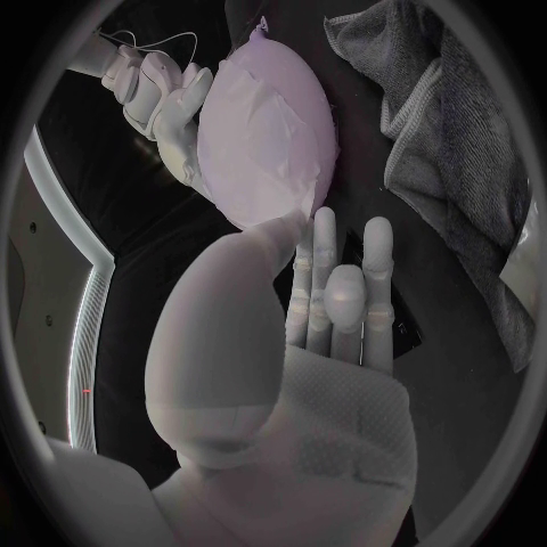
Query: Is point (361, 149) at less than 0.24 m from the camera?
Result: Yes.
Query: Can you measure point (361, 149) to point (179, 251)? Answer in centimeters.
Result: 98.1 cm.
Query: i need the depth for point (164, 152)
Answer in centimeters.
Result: 18.7 cm.
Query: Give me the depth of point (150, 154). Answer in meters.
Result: 0.697 m.
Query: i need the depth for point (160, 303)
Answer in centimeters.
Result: 67.3 cm.
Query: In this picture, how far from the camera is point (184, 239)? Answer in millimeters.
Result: 876 mm.
